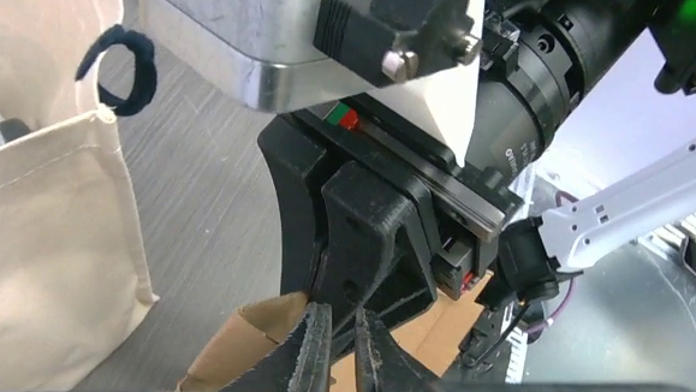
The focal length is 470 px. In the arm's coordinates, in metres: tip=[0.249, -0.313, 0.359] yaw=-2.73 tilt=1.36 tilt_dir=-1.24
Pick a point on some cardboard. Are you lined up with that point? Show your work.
Cardboard: pixel (260, 326)
Going straight down, the gripper lands at: (326, 327)
Error right in the picture ~ -0.022 m
Error up in the picture ~ -0.003 m
Picture right, in the arm's axes = (cos(yaw), sin(yaw)) = (cos(-2.73), sin(-2.73)) = (-0.916, -0.400)
Picture up, in the arm's axes = (-sin(yaw), cos(yaw)) = (0.400, -0.916)
Move = error right * picture right + error up * picture up = -0.022 * (-0.916, -0.400) + (-0.003) * (0.400, -0.916) = (0.019, 0.012) m
Target = tip + move = (0.249, -0.313) + (0.019, 0.012) = (0.268, -0.301) m
Distance to move = sqrt(0.019**2 + 0.012**2) = 0.022 m
Lined up (within 0.02 m)? 0.022 >= 0.02, so no
